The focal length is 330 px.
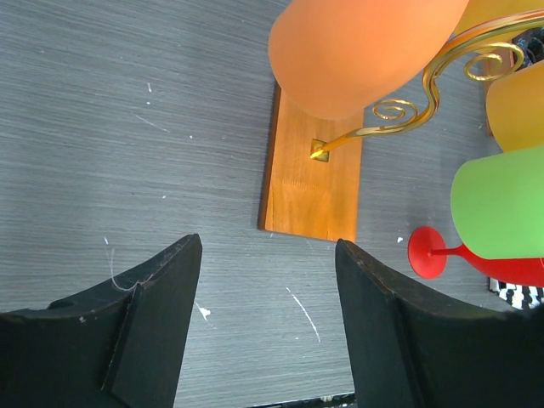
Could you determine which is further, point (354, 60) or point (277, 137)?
point (277, 137)

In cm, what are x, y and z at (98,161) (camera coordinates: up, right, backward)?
(4.3, -17.1, -32.6)

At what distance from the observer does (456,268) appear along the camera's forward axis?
0.495m

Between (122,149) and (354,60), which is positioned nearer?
(354,60)

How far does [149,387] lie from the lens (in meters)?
0.088

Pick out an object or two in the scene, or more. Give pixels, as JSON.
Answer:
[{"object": "red glass", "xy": [442, 256]}]

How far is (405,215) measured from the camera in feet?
1.541

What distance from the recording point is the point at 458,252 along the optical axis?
1.376ft

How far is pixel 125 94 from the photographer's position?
34.4 centimetres

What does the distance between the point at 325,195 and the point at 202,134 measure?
15.9 cm

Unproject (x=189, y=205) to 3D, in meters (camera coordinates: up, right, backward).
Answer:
(0.000, -0.088, -0.355)

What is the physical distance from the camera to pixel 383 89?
0.595 feet

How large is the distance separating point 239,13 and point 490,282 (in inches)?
20.98

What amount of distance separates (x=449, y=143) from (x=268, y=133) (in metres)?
0.311

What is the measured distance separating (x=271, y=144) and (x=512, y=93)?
9.13 inches

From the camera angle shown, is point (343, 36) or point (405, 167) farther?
point (405, 167)

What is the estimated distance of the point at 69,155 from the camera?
31.7cm

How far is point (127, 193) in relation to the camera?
1.092 feet
